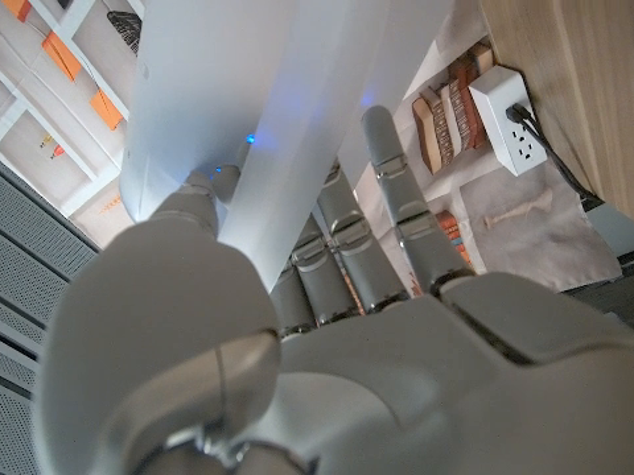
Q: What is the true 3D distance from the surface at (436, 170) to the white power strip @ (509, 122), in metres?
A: about 0.119 metres
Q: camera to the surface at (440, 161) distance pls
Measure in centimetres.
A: about 52.9 centimetres
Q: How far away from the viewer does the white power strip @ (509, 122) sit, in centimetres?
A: about 44.9 centimetres
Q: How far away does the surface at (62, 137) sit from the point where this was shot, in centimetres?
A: about 54.6 centimetres
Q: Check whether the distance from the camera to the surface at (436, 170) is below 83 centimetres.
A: yes
